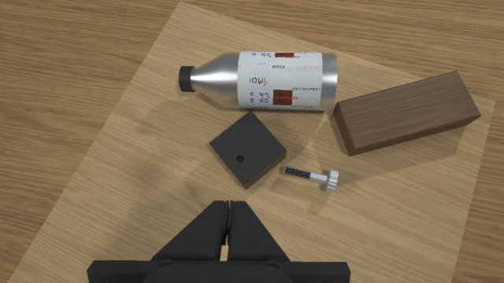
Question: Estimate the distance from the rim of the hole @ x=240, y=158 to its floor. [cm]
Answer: 0.8

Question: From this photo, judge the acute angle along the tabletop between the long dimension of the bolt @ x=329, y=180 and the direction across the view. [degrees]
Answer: 15

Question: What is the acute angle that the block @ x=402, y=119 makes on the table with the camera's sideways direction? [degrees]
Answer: 14

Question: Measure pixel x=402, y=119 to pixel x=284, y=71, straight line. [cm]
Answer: 13.5

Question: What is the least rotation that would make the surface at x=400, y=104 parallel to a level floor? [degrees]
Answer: 0

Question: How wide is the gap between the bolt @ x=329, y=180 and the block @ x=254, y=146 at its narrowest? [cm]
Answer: 0.9

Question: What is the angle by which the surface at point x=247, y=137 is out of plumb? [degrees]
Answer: 90

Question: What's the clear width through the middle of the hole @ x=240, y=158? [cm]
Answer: 0.8

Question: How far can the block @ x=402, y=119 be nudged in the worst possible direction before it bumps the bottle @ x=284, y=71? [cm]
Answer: 0.5

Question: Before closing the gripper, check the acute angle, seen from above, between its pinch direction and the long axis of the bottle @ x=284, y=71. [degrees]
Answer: 4

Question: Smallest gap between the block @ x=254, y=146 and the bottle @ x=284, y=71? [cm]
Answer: 0.4

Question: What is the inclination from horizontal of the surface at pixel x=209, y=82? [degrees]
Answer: 47

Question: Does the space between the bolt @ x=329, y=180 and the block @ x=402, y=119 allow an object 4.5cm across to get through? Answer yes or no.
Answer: no

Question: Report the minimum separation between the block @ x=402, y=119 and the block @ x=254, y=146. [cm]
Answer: 6.8

